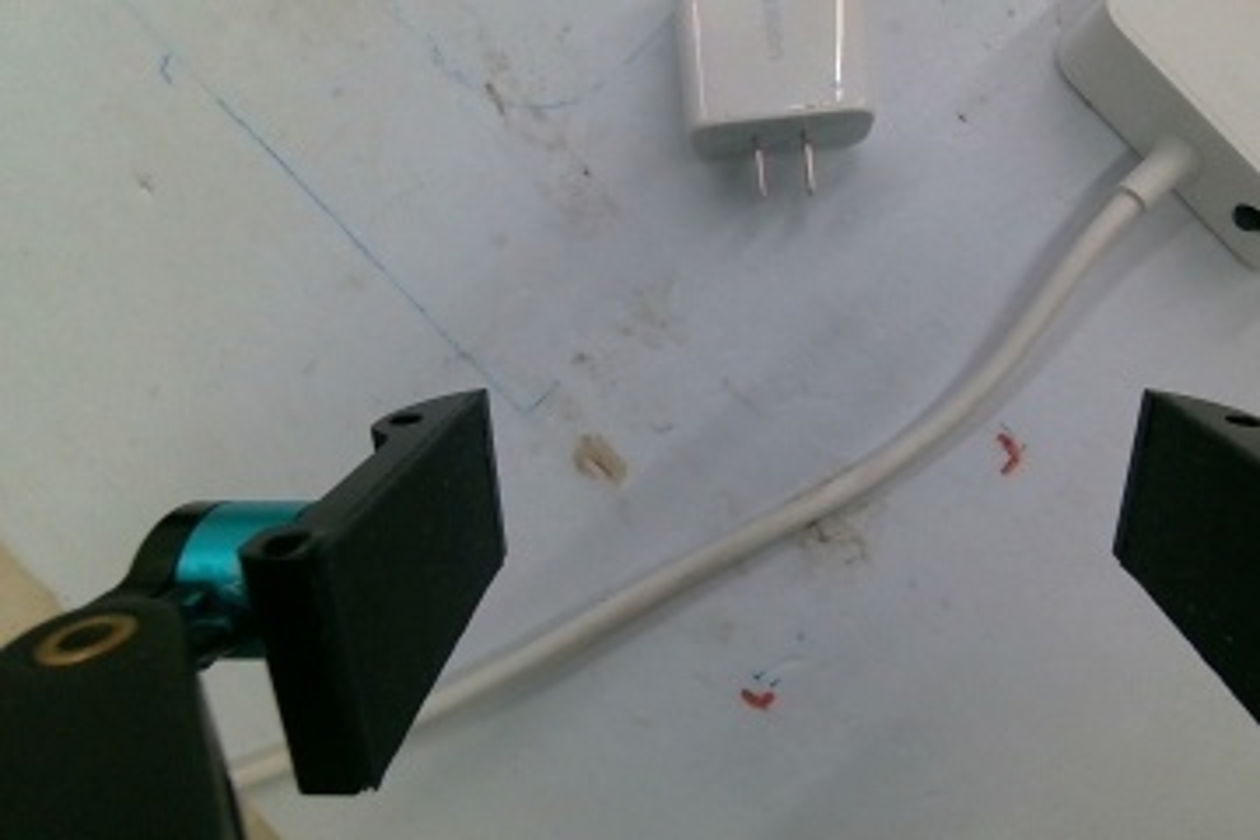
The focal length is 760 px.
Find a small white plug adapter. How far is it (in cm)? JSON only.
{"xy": [771, 50], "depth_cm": 18.7}
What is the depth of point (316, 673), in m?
0.067
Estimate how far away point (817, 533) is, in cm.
21.2
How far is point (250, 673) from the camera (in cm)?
21.7
